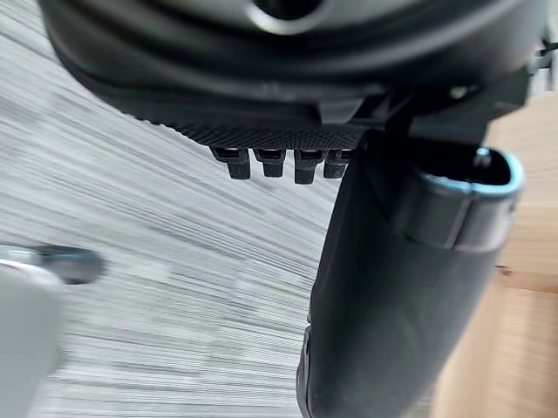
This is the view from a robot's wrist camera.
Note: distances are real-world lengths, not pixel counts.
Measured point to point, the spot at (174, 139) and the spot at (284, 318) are 53 cm apart.
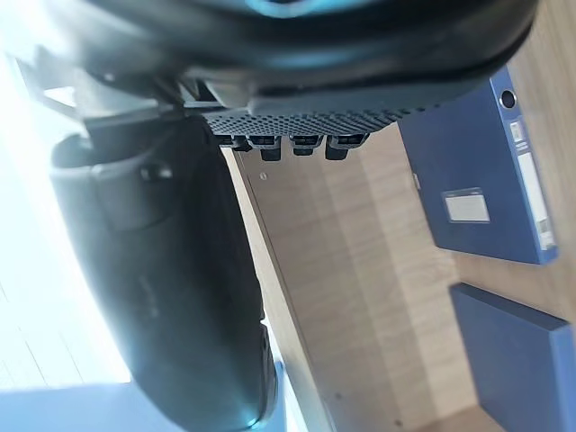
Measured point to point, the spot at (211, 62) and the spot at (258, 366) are 8 cm apart.
